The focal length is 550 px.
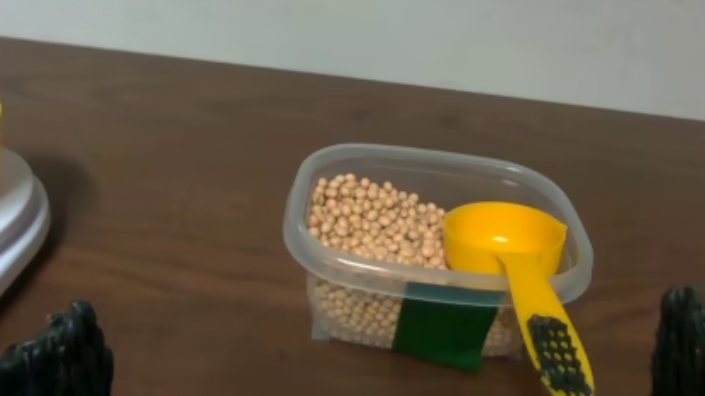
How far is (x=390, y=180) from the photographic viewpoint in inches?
13.49

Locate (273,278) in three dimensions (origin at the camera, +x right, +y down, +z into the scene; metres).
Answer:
(-0.048, 0.049, 0.342)

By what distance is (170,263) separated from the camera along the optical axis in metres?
0.344

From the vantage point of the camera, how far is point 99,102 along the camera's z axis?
50.9 centimetres

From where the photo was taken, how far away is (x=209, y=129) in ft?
1.591

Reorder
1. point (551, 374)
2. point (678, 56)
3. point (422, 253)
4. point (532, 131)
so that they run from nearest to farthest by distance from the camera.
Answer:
point (551, 374) → point (422, 253) → point (532, 131) → point (678, 56)

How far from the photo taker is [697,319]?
81 millimetres

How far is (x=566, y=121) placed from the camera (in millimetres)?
602

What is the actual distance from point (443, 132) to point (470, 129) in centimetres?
3.5

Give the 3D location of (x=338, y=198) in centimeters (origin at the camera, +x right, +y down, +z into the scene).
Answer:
(-0.8, 0.0, 32.1)

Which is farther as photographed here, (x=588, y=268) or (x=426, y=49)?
(x=426, y=49)

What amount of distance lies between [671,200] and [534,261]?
299 mm

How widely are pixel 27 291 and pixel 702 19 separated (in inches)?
26.77

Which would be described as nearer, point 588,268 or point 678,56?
point 588,268

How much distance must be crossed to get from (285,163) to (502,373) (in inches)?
9.27

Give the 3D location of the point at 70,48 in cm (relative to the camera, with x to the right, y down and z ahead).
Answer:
(-30.7, -16.4, 59.7)

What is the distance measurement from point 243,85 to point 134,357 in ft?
1.114

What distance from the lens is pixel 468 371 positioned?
0.978ft

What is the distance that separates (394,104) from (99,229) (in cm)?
31.5

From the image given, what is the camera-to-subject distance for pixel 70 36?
58.7 cm

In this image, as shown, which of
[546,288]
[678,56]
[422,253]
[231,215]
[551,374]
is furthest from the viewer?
[678,56]

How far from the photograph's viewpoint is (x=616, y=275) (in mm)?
385

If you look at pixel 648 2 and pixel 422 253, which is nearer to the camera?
pixel 422 253
